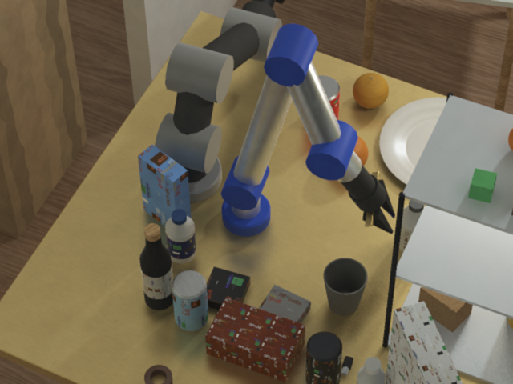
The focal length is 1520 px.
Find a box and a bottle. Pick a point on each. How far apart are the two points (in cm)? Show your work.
Box: at (163, 185), depth: about 300.4 cm
Bottle: at (156, 270), depth: about 289.1 cm
Offset in the image plane: about 16.3 cm
Depth offset = 300.4 - 289.1 = 11.3 cm
Straight-line distance = sqrt(offset in the image plane^2 + depth offset^2) = sqrt(16.3^2 + 11.3^2) = 19.8 cm
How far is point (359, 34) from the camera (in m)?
4.467
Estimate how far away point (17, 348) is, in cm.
295.2
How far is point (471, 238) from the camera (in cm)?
279.7
